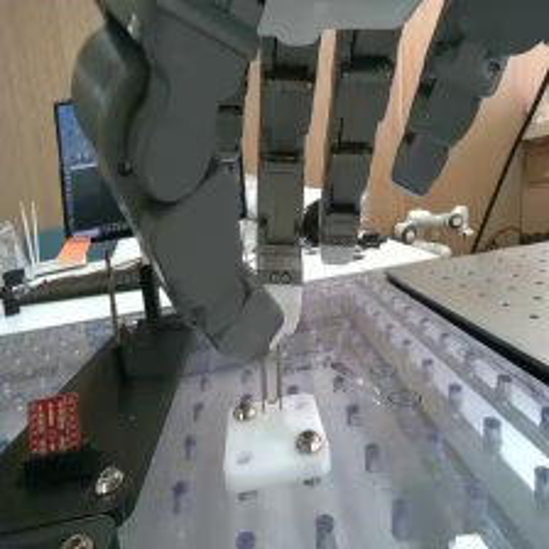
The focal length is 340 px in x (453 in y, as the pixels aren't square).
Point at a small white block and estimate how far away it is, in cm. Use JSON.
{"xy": [275, 461], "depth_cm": 12.3}
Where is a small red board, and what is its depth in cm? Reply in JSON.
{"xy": [55, 425], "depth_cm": 13.4}
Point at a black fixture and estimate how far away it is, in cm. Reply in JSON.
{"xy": [136, 398], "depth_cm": 17.8}
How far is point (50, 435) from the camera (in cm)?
13.3
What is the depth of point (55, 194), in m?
2.52
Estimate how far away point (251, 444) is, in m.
0.13
